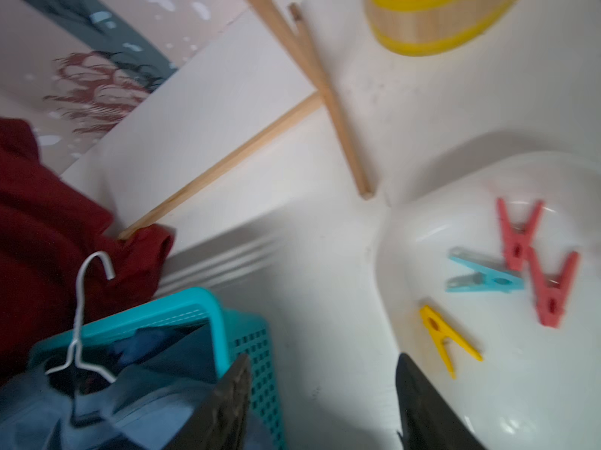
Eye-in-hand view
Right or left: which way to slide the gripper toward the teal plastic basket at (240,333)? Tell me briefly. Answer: Compared with the jaws, the teal plastic basket at (240,333) is off to the left.
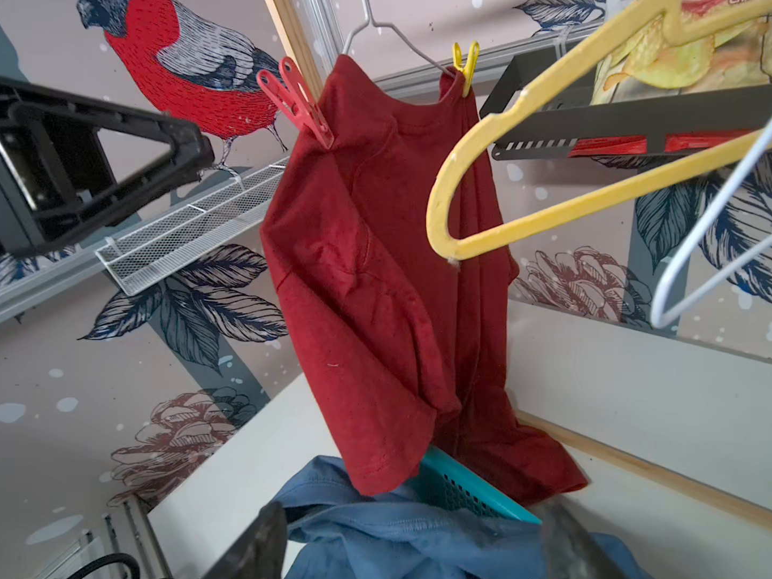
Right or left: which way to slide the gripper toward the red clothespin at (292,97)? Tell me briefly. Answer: Compared with the jaws, the red clothespin at (292,97) is off to the left.
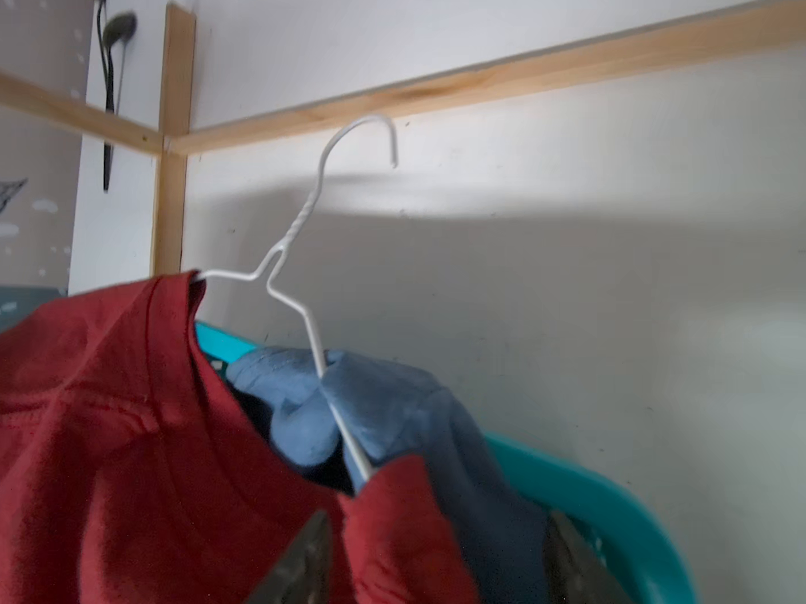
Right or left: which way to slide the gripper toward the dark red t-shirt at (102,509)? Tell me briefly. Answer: Compared with the jaws, the dark red t-shirt at (102,509) is off to the left.
